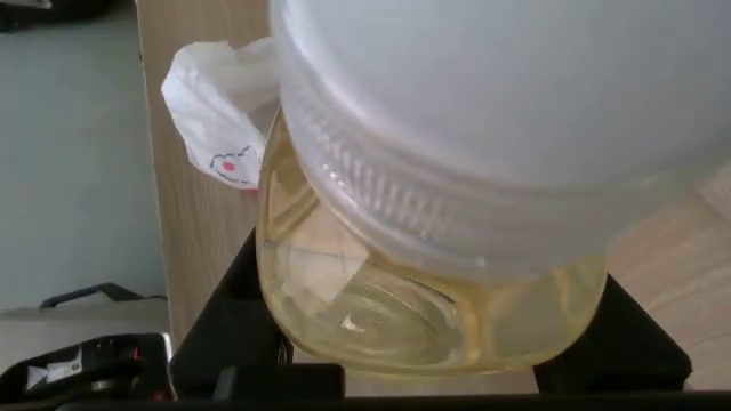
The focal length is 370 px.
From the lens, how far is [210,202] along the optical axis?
41.6 centimetres

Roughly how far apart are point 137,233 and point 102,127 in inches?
19.54

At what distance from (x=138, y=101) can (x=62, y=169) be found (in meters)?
0.36

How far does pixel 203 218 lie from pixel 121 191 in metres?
1.02

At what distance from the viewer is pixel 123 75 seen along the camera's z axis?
149.5 cm

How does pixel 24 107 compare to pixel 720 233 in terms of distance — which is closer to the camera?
pixel 720 233

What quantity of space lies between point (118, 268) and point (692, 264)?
1.25 meters

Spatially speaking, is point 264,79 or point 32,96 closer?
point 264,79

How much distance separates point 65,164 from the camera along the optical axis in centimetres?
124.0

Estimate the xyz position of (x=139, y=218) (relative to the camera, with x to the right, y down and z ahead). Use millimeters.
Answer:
(-709, 49, 1169)

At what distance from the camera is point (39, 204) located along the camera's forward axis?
1.14 meters

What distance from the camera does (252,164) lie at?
391 millimetres

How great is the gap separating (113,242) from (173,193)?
0.89 m

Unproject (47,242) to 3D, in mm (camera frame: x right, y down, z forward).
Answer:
(-927, 116, 1078)

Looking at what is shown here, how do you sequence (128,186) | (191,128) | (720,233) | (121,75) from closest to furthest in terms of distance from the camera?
1. (720,233)
2. (191,128)
3. (128,186)
4. (121,75)

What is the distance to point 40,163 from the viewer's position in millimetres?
1229

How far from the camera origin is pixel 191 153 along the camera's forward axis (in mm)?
430

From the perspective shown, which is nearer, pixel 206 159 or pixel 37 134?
pixel 206 159

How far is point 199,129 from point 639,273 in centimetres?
49.9

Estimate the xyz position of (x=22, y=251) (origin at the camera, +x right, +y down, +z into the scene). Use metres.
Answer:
(-0.975, 0.139, 1.050)

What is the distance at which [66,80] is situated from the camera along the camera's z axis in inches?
56.73

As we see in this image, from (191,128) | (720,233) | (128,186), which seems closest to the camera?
(720,233)

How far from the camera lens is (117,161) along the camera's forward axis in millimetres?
1274
